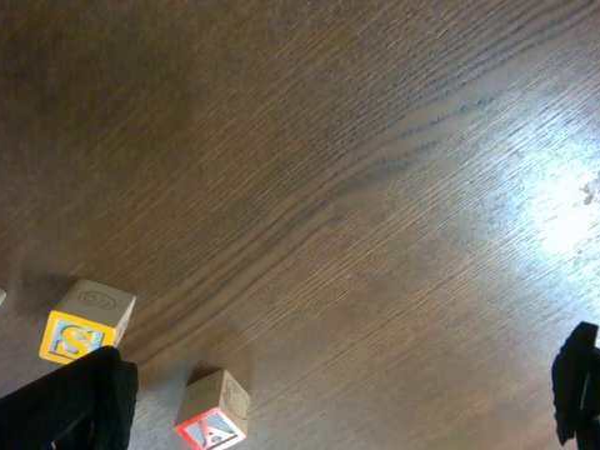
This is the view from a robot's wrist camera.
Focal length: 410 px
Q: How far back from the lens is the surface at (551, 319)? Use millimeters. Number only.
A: 250
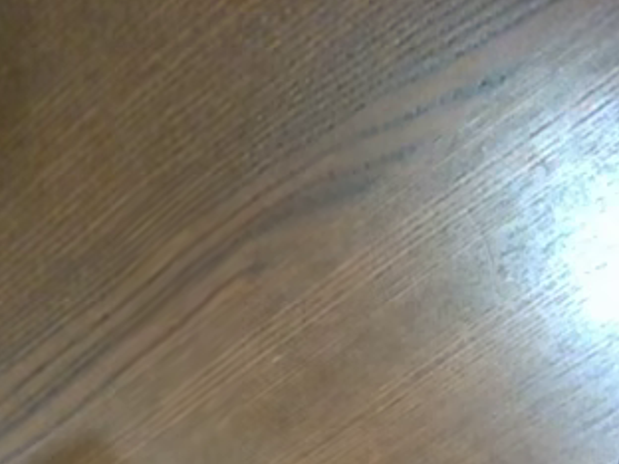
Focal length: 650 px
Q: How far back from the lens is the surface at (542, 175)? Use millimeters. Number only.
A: 227
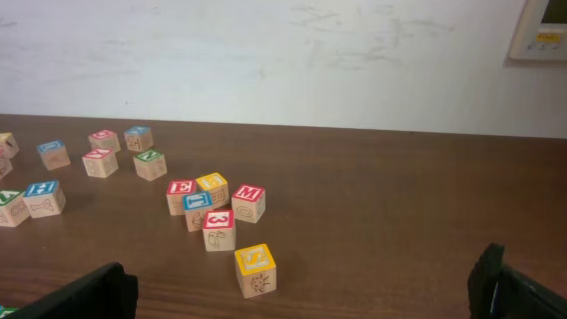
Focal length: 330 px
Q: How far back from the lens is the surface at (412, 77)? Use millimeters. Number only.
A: 575
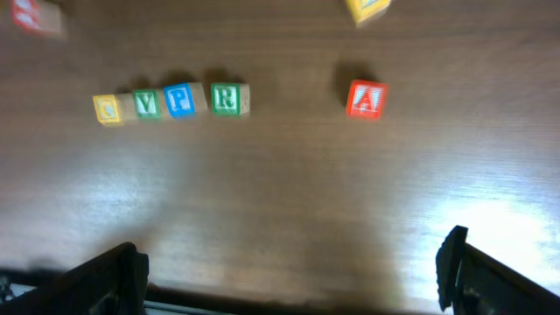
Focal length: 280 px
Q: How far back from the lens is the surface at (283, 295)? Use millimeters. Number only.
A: 375
